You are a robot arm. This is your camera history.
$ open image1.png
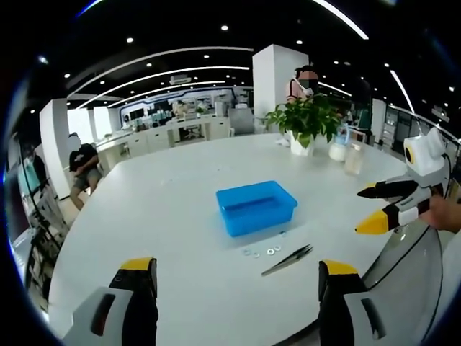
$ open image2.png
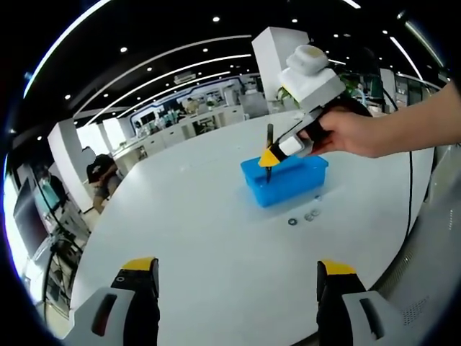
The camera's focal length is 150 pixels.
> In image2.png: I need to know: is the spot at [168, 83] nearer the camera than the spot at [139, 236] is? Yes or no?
No
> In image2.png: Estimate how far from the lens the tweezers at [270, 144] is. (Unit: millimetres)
It's roughly 237 millimeters from the lens.
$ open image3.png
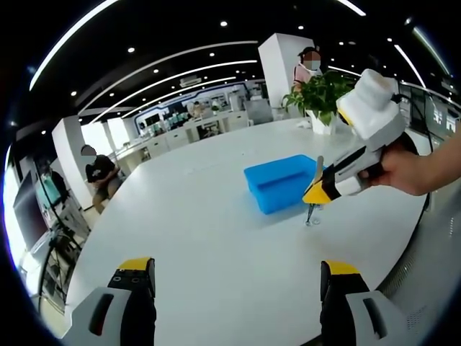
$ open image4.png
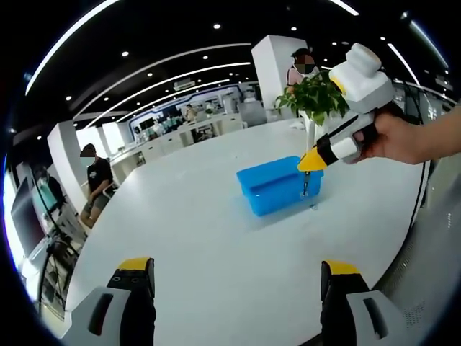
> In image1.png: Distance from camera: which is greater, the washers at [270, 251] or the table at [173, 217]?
That's the table.
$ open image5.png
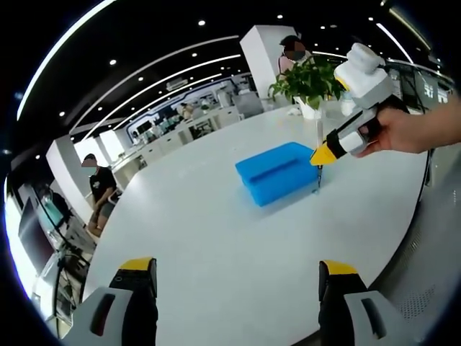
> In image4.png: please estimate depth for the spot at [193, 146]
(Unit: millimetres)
It's roughly 967 millimeters from the lens.
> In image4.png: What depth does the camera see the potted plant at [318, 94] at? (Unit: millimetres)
It's roughly 494 millimeters from the lens.
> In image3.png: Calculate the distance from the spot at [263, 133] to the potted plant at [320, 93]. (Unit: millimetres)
It comes to 420 millimeters.
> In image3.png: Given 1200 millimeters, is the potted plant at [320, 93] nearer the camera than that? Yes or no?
Yes
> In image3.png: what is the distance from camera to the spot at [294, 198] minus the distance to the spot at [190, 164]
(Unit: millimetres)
Roughly -374 millimeters.
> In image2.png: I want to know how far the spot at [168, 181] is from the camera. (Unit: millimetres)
519 millimeters or so.
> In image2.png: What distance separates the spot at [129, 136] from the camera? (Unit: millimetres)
Roughly 4234 millimeters from the viewpoint.
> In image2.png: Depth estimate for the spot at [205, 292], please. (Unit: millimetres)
180 millimeters.
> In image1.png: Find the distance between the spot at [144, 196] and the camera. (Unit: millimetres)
It's about 478 millimeters away.
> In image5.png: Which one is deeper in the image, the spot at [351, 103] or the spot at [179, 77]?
I'd go with the spot at [179, 77].
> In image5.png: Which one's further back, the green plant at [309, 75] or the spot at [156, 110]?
The spot at [156, 110] is the farther one.
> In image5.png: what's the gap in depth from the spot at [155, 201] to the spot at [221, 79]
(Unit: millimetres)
The spot at [221, 79] sits 3831 millimeters further back.
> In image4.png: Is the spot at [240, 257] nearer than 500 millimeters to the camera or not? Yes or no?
Yes
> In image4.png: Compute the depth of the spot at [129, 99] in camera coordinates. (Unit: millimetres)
Approximately 3311 millimeters.
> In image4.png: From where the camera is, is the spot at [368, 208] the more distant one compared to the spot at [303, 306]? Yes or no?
Yes
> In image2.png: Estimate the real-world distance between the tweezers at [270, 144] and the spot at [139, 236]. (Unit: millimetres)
It's about 364 millimeters.
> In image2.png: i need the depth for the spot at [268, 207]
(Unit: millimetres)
297 millimeters or so.
